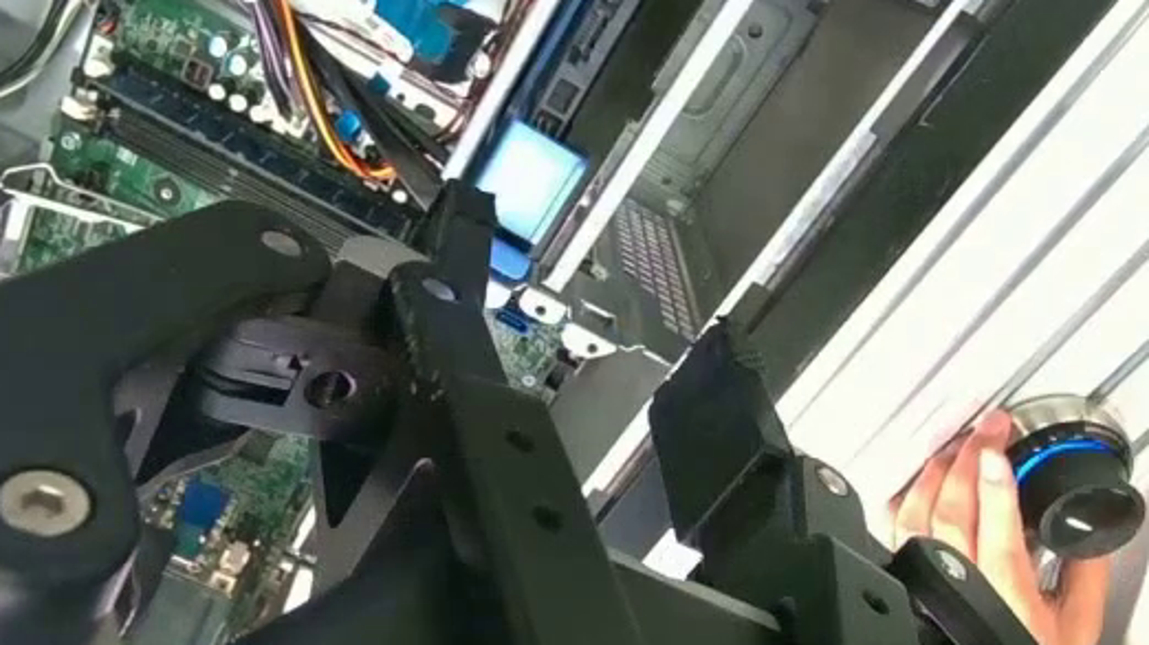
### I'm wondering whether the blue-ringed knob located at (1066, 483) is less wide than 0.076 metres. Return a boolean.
True

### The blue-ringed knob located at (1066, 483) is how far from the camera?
39.7 centimetres

